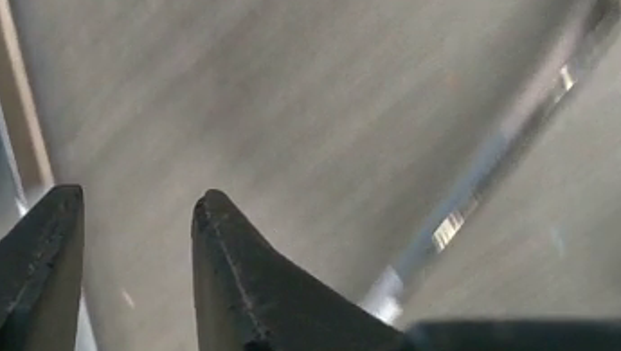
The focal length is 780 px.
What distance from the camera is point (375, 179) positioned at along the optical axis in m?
0.235

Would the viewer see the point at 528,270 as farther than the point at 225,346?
Yes

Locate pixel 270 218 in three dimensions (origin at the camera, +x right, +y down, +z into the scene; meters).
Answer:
(-0.013, 0.013, 0.243)

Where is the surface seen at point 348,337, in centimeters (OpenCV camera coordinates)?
(0.3, 1.6, 8.2)

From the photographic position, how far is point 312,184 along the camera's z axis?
0.238 meters

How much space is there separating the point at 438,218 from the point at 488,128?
0.030m

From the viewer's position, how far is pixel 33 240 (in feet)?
0.358

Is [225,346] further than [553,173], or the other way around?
[553,173]

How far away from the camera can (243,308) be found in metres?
0.089

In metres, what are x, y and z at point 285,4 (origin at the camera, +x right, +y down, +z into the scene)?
(-0.007, -0.049, 0.223)

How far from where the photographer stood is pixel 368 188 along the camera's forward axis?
0.776ft

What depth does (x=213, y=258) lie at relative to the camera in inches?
4.26

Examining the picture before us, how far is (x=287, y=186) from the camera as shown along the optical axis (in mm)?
239

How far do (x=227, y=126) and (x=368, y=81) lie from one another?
43 millimetres

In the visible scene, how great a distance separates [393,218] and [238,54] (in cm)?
6.6

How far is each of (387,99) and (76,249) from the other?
0.121 metres

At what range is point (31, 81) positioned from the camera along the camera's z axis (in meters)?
0.238

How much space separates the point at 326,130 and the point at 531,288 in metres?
0.073

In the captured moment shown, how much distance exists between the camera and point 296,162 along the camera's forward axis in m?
0.237

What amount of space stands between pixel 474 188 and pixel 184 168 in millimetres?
84
